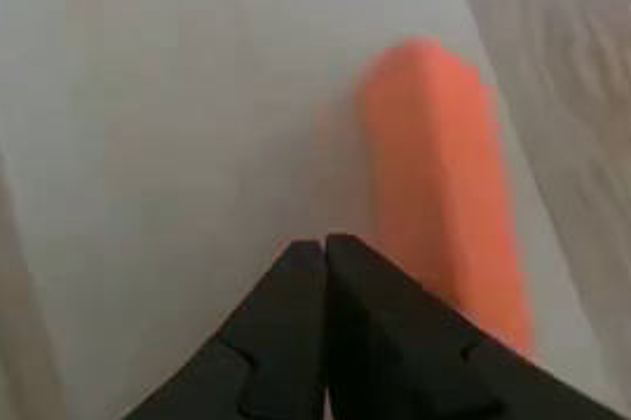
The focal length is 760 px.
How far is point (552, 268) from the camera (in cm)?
13.4
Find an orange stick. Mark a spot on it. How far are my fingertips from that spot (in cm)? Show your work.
Where the fingertips would meet: at (329, 272), depth ≈ 11.0 cm
Orange stick: at (446, 188), depth ≈ 11.6 cm
Ahead = object depth − fingertip depth = 11.6 − 11.0 = 0.6 cm
Right of the fingertips ≈ 1.9 cm
Down from the fingertips ≈ -1.2 cm
Straight-line distance = √(ahead² + right² + down²) = √(0.6² + 1.9² + (-1.2)²) = 2.3 cm
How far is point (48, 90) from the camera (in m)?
0.114
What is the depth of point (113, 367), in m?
0.107
